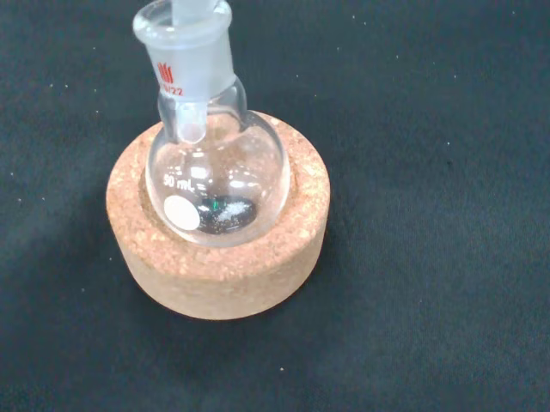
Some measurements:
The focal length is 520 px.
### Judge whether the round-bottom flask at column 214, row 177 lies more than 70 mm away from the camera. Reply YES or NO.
YES

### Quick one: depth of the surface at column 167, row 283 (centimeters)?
It's 17 cm away.

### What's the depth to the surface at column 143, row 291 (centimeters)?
It's 19 cm away.

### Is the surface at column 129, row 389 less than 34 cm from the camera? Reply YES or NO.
YES

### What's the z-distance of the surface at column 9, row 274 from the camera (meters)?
The depth is 0.20 m.

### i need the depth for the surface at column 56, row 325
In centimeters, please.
I'd estimate 18 cm.

